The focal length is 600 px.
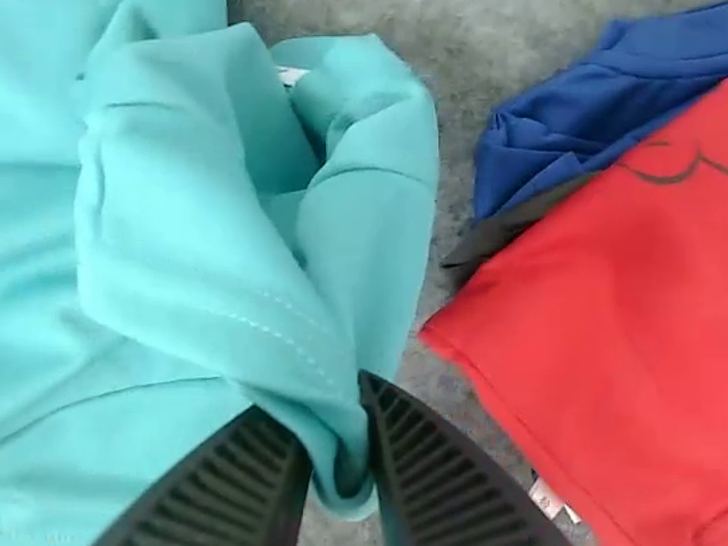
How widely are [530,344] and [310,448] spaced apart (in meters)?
0.10

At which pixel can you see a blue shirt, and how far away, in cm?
[605,97], 23.1 cm

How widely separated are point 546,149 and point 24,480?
0.767ft

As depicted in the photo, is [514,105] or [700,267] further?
[514,105]

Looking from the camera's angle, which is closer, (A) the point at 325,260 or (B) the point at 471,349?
(A) the point at 325,260

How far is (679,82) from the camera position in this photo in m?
0.23

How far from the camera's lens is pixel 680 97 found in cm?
22.9

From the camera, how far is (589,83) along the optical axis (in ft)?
0.76

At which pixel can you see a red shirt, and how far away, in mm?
[648,313], 194 mm

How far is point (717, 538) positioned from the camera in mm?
218

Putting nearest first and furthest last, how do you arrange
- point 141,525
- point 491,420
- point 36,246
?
point 141,525 < point 36,246 < point 491,420

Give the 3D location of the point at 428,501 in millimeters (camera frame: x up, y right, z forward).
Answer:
(-36, 10, 93)

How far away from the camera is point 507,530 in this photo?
0.09 metres

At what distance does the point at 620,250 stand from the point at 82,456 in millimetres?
210

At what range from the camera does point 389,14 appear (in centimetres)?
24.1

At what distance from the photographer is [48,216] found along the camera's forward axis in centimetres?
22.0

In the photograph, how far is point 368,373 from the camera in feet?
0.43

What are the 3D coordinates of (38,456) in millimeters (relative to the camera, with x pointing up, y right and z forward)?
(-69, -123, 233)

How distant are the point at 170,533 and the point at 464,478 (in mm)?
45
